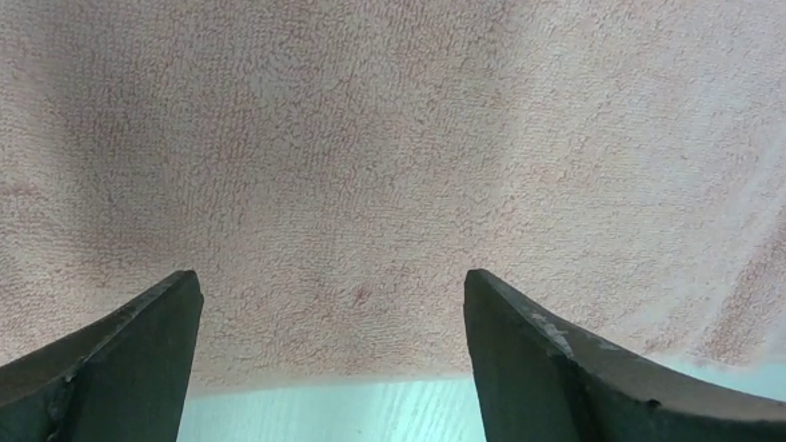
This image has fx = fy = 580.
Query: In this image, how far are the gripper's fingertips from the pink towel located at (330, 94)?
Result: 0.055 meters
